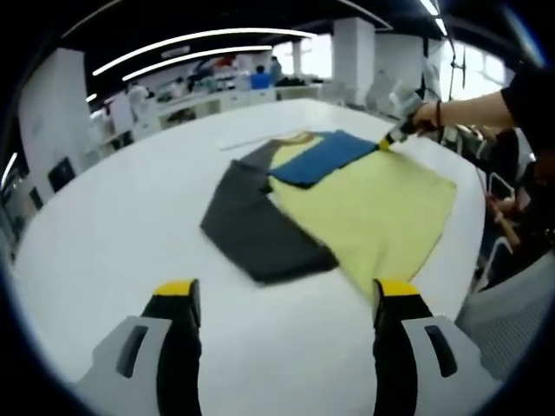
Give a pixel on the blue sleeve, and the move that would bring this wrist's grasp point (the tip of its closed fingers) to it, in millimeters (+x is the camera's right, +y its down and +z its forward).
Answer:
[322,158], offset (82, -147, 251)

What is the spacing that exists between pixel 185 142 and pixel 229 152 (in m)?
0.255

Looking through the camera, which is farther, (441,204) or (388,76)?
(388,76)

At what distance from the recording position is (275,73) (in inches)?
152.97

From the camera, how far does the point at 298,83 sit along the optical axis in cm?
236.7

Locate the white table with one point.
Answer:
(113,234)

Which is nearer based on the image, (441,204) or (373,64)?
(441,204)

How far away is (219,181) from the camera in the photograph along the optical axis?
1.065ft

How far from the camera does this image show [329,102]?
2.340 m

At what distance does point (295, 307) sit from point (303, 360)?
5.5 centimetres

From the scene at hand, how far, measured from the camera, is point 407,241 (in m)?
0.201

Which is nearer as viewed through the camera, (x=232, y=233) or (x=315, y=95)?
(x=232, y=233)

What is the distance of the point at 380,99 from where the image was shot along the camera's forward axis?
3332 mm

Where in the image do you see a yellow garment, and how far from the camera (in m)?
(373, 208), 0.253 m

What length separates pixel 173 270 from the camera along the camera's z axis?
18.5cm

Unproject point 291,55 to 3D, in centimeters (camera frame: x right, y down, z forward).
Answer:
(23.5, -477.0, 453.5)

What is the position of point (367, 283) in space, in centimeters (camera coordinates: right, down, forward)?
(8.6, 8.3, 16.5)

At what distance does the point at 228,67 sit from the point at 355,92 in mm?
4021

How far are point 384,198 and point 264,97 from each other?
2.387 m

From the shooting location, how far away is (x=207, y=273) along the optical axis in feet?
0.607
